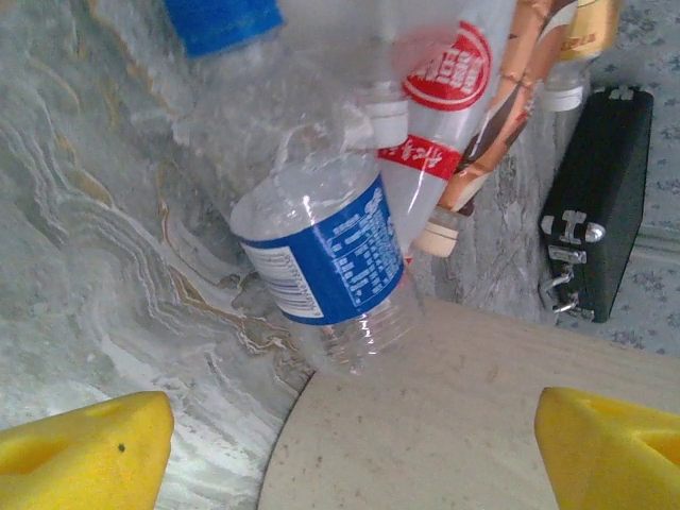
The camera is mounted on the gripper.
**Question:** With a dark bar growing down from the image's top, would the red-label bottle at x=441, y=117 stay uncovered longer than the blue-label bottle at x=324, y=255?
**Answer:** No.

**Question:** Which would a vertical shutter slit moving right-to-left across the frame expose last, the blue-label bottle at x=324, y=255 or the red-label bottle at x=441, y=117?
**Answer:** The blue-label bottle.

